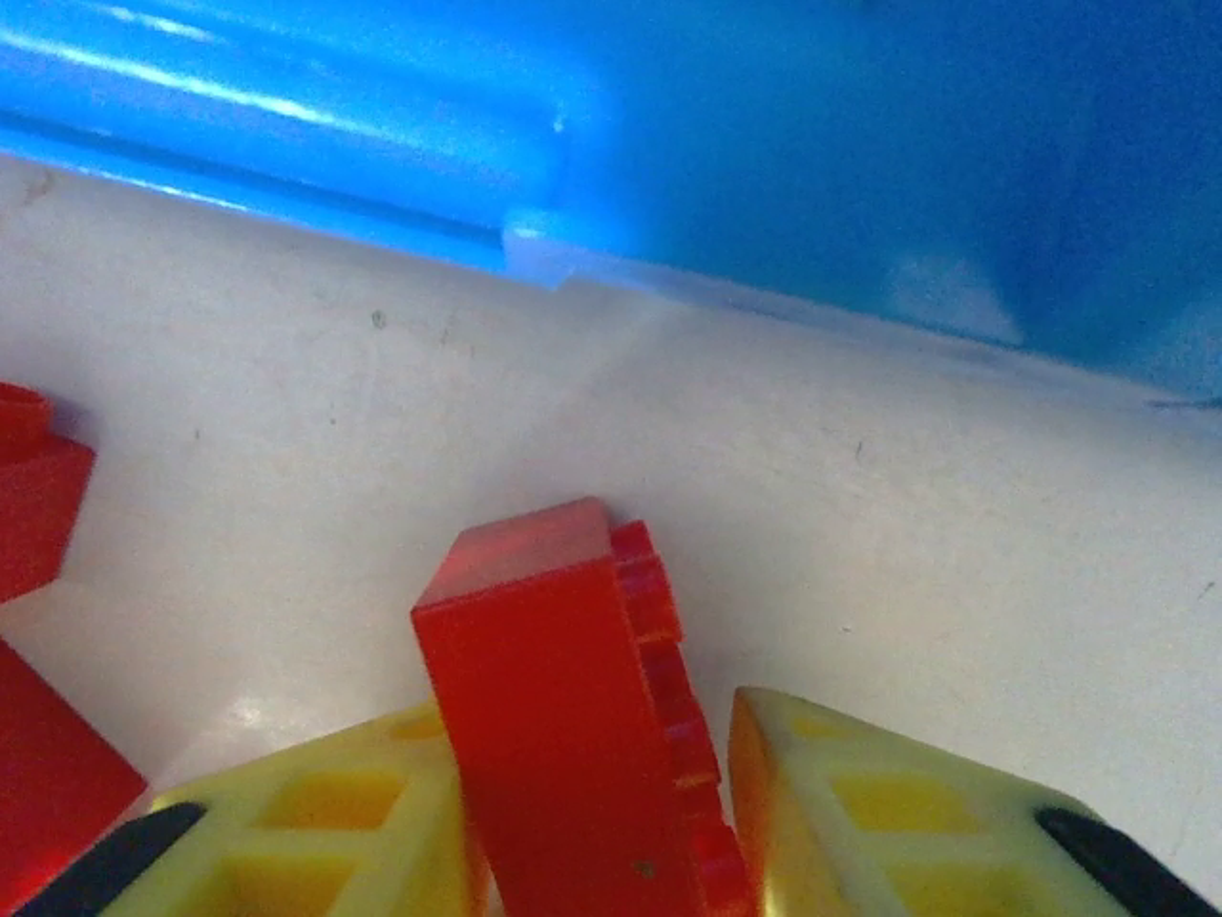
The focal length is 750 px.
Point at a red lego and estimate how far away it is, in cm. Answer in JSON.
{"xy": [545, 619], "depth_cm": 6.7}
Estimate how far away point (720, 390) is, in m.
0.096
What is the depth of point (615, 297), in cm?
9.4
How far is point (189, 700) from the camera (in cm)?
10.0
